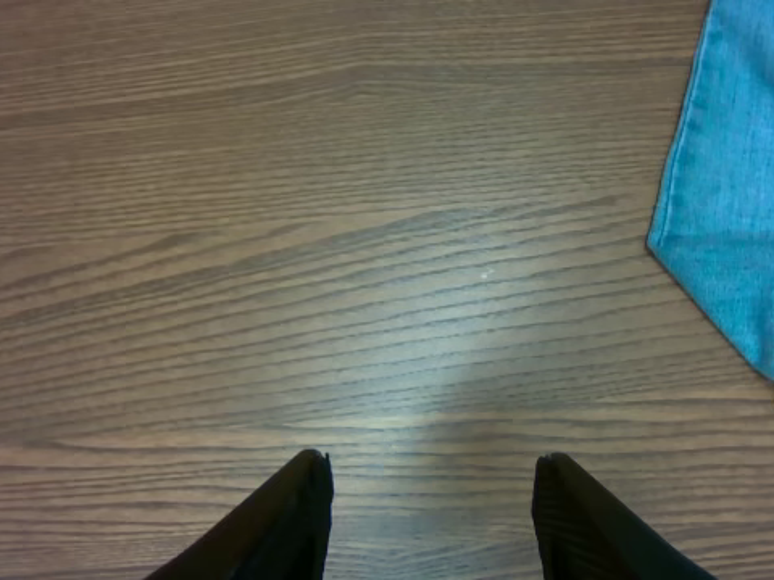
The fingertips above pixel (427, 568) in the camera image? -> yes
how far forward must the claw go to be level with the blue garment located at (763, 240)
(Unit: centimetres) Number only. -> 21.1
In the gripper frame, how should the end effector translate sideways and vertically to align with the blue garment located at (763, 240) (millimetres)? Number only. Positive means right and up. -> (189, -28)
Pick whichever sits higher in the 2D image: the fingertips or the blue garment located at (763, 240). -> the blue garment located at (763, 240)
